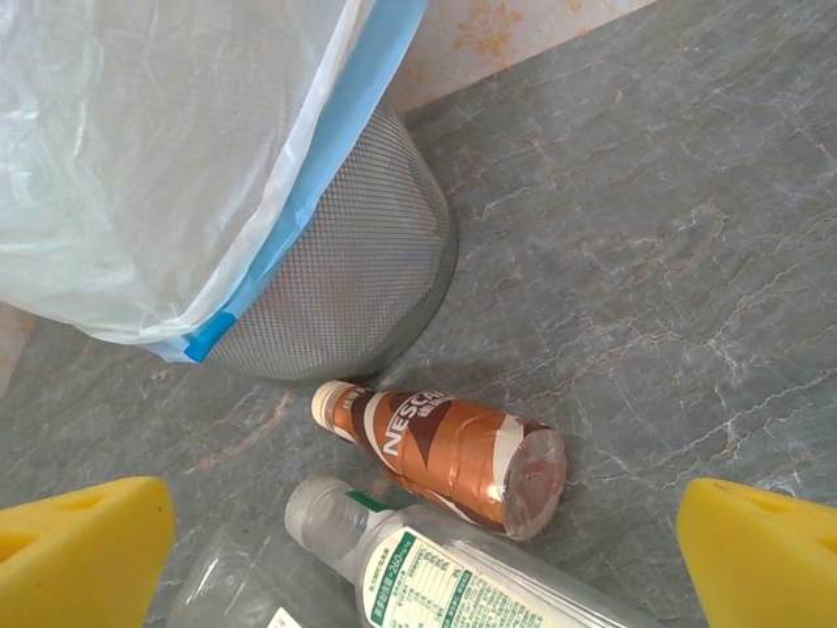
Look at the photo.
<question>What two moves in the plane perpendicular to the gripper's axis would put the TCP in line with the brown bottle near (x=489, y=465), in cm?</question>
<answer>2.8 centimetres right, then 8.6 centimetres down</answer>
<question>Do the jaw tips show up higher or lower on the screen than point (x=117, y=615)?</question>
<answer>higher</answer>
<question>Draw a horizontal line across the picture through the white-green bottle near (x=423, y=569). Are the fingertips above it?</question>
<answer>yes</answer>
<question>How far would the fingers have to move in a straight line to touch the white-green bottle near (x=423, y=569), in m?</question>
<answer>0.147 metres</answer>
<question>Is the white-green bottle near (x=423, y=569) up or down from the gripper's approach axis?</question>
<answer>down</answer>
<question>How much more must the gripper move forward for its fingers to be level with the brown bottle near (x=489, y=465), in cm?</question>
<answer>10.3 centimetres</answer>
